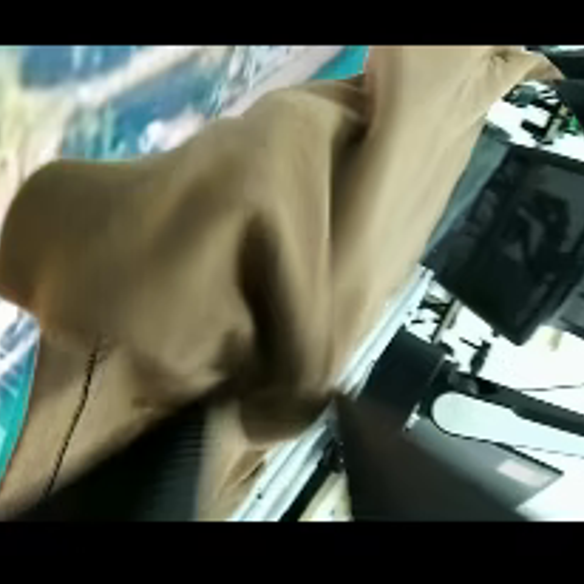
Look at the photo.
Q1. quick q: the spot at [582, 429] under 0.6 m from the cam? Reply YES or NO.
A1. NO.

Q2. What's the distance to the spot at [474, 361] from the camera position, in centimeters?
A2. 333.7

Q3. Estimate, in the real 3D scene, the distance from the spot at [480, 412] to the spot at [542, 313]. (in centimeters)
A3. 98.7

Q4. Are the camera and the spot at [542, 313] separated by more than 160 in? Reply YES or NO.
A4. NO.

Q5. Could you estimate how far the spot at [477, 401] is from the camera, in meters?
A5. 0.841

